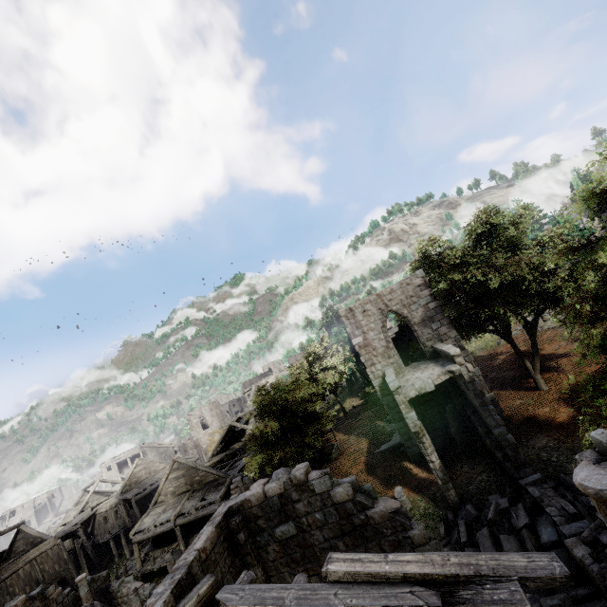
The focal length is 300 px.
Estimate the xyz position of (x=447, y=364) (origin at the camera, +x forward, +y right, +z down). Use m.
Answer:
(15.38, 7.28, 3.10)

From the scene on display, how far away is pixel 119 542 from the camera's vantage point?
121 feet

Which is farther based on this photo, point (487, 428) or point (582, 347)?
point (487, 428)

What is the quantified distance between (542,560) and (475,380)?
941 centimetres

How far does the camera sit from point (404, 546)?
28.8 ft

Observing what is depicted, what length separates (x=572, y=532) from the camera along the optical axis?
931 centimetres

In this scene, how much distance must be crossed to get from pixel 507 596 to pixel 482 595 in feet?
1.22

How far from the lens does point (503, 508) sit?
11531mm

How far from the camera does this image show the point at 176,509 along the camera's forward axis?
947 inches

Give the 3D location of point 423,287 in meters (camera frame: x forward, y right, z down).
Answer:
(19.39, 7.67, -1.00)

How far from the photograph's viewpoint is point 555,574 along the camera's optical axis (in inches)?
198

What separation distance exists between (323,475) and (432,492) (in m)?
9.41

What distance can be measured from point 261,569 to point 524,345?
2577cm

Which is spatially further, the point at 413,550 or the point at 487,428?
the point at 487,428

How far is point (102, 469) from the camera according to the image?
56969mm

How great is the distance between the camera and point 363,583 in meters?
5.79

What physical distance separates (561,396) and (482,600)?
56.8 ft

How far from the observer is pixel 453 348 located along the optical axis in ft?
48.0

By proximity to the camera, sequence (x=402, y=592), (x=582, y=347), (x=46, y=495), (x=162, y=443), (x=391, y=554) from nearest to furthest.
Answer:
(x=402, y=592), (x=391, y=554), (x=582, y=347), (x=162, y=443), (x=46, y=495)

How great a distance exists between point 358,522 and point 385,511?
2.91 ft

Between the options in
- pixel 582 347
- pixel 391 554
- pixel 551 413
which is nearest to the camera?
pixel 391 554

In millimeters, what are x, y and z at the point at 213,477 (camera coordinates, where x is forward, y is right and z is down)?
(25359, -7489, 14542)

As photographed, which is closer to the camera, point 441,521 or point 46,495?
point 441,521
